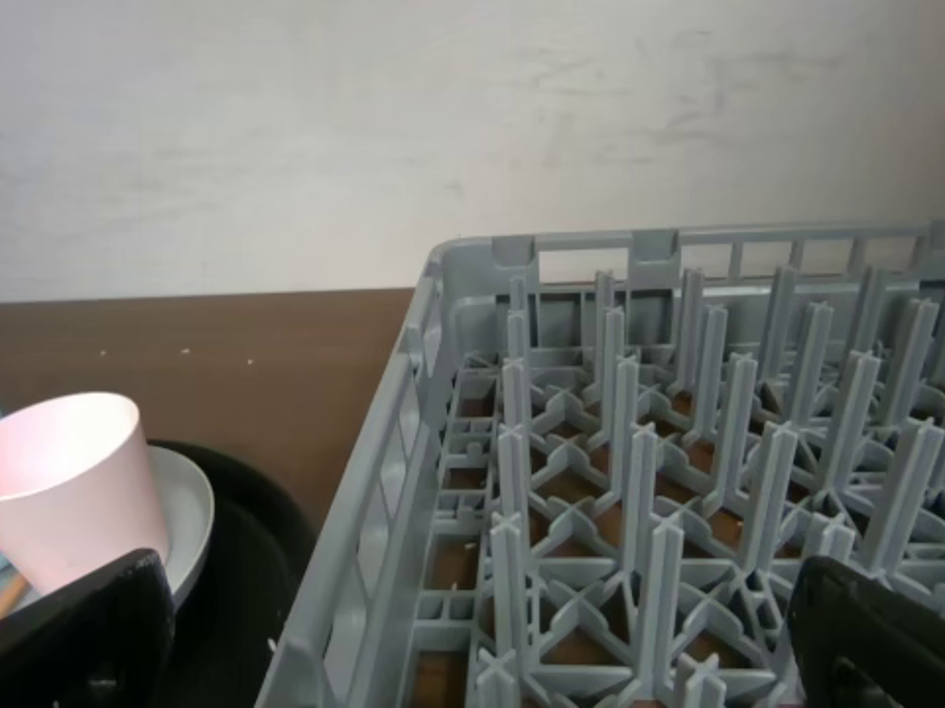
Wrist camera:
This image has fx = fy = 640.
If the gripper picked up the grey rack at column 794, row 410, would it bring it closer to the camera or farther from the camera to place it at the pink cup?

closer

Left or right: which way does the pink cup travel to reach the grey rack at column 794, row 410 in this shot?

right

